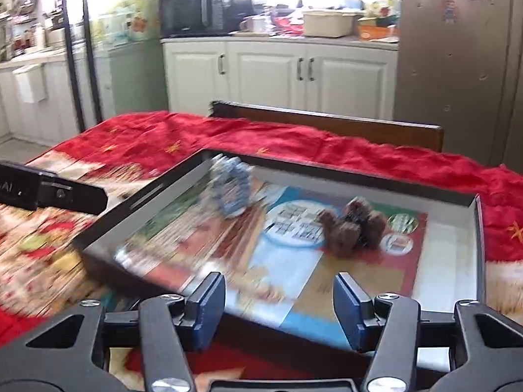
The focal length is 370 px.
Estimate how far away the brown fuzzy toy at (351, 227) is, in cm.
31.9
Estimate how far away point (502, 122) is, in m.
1.11
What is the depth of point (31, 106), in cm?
253.1
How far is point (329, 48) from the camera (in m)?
1.62
